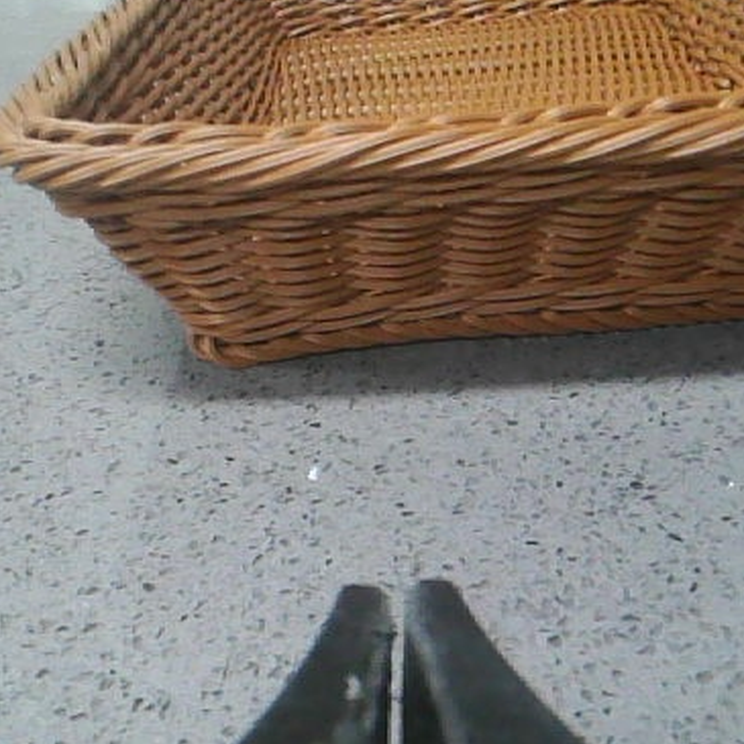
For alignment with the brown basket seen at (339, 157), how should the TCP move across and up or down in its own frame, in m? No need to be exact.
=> 0.01 to the left; 0.05 up
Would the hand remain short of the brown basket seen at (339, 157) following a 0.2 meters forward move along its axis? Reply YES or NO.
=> NO.
